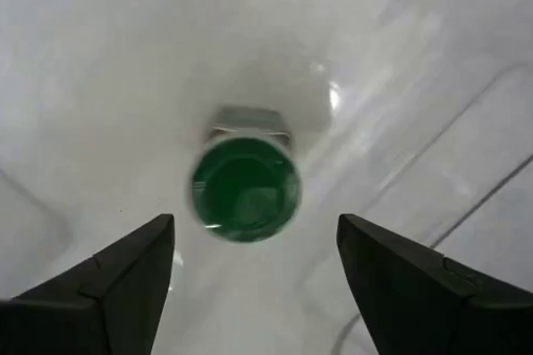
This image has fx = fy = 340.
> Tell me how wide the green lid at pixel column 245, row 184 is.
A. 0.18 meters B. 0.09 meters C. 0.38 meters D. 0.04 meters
D
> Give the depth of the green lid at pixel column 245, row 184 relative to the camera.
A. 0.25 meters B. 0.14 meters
B
